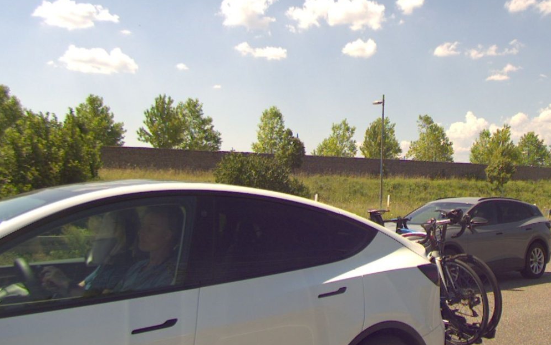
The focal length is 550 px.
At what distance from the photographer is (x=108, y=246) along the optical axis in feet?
8.44

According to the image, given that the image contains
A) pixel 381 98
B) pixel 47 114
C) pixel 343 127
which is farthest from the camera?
pixel 343 127

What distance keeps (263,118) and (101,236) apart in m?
71.4

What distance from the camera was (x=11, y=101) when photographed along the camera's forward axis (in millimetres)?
56538

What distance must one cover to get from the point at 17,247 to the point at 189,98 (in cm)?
6783

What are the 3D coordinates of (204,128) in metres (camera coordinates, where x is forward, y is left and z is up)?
(68.80, 8.35, 5.12)

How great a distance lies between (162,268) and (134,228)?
4.52ft

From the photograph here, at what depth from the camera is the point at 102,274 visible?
399 centimetres

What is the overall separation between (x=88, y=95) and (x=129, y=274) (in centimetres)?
6538

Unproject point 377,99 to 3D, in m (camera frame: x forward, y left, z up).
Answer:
(30.27, -5.71, 3.88)

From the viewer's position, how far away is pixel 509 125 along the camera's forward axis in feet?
196

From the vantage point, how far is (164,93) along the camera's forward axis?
46.7 meters

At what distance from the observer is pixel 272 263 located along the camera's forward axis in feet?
13.8

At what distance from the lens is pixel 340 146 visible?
251 feet

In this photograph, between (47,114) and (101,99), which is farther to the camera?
(101,99)

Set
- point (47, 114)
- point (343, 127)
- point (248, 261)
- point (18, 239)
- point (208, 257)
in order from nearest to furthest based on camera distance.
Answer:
1. point (208, 257)
2. point (18, 239)
3. point (248, 261)
4. point (47, 114)
5. point (343, 127)

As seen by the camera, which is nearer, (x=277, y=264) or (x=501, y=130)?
(x=277, y=264)

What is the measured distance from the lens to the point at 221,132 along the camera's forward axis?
70.6 m

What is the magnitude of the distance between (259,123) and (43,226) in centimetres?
7108

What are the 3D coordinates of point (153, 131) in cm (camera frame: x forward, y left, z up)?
(4516, 931, 303)

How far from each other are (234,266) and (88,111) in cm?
6464

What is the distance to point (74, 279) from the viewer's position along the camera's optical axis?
3951 millimetres

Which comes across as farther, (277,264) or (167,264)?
(277,264)
